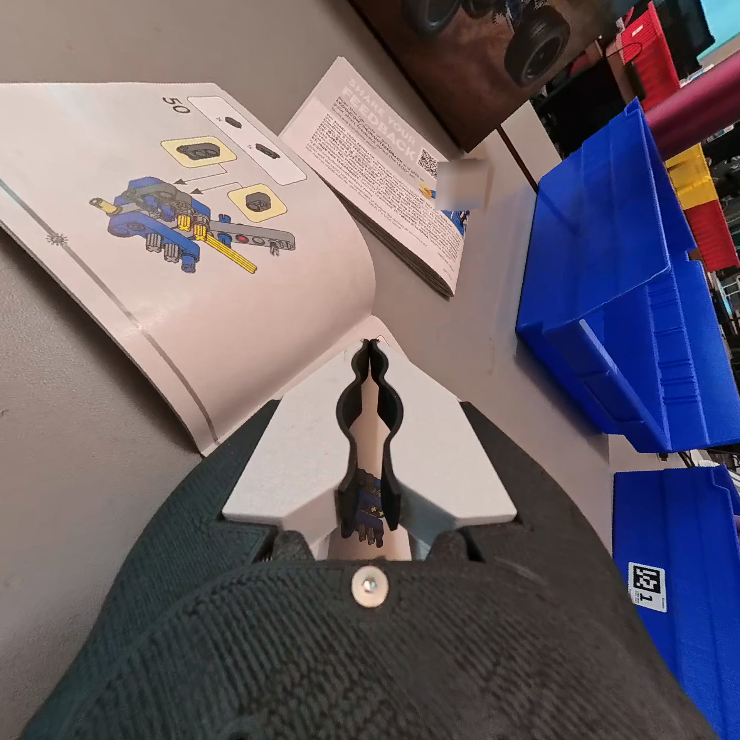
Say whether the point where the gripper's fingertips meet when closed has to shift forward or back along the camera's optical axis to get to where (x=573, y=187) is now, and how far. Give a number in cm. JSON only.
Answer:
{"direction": "forward", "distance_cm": 16.6}

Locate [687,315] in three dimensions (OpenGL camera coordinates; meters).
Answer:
(0.367, 0.063, -0.359)

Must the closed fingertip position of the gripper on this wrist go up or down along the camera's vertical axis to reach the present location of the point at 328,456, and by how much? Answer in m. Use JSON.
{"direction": "down", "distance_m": 0.036}

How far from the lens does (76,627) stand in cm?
8.2

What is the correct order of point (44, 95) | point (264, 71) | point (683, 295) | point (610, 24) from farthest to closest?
point (683, 295), point (610, 24), point (264, 71), point (44, 95)

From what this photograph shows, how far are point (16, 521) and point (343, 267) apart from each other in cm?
12.9

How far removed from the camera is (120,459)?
94 mm

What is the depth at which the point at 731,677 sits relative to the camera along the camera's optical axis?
0.245 m

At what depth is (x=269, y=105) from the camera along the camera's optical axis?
0.157 meters

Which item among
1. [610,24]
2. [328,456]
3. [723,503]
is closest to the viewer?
[328,456]

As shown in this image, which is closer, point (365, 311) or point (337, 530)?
point (337, 530)

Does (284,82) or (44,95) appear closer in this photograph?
(44,95)

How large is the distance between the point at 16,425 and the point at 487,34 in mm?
325

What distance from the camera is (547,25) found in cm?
20.0

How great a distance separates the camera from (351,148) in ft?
0.602

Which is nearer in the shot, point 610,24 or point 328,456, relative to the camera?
point 328,456

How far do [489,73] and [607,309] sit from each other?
338 mm

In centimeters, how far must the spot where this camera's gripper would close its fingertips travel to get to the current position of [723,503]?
42.1

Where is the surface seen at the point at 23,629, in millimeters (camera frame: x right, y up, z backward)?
(-85, -64, -76)

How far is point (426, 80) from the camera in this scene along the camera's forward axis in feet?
0.792

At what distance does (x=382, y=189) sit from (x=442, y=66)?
0.432 ft

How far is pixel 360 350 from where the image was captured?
0.395ft

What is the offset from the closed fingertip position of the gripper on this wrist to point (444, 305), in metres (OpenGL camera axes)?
(0.051, 0.030, -0.061)

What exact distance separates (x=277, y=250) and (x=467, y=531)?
10.9 centimetres

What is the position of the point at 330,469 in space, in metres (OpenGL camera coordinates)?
(-0.009, -0.023, -0.073)

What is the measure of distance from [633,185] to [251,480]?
0.343 metres

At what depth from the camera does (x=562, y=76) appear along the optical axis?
1.623m
